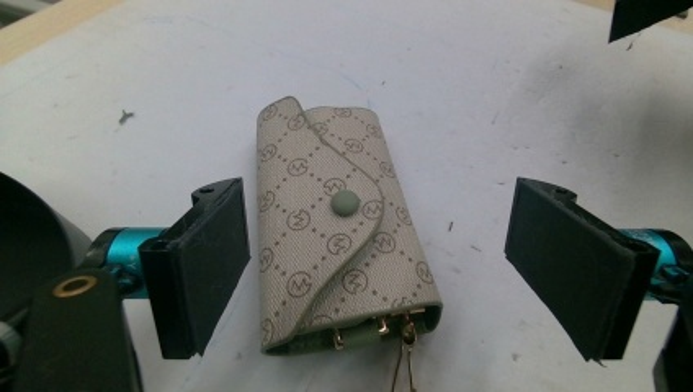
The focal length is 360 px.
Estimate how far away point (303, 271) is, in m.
0.104
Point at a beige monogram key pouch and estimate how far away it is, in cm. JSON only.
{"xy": [350, 291], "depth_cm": 10.4}
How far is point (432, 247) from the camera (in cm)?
15.3
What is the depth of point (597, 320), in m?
0.071
